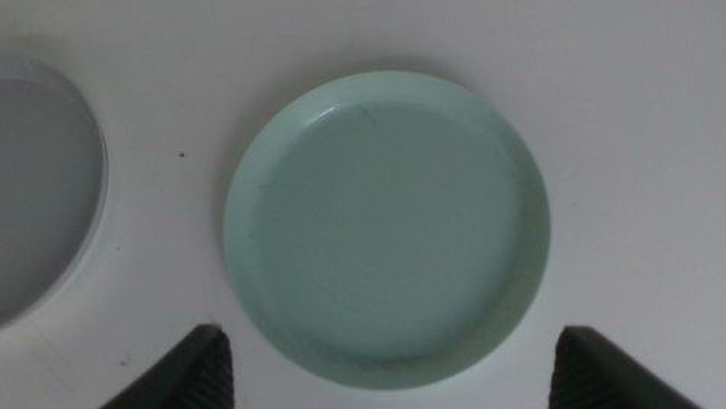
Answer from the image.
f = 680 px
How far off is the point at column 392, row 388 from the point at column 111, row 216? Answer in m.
Around 0.202 m, point to point.

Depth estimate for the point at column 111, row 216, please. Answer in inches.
Roughly 16.6 in from the viewpoint.

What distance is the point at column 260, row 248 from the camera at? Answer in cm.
Maybe 40.3 cm.

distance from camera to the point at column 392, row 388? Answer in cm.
It's about 35.8 cm away.

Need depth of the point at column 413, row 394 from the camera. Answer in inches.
14.5 in or so.

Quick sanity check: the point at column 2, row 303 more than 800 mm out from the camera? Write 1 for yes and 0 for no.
0

